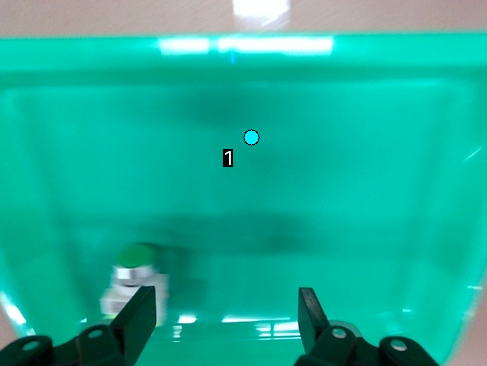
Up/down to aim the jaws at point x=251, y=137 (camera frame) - Up.
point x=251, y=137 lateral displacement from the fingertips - Right: 0.5 in.
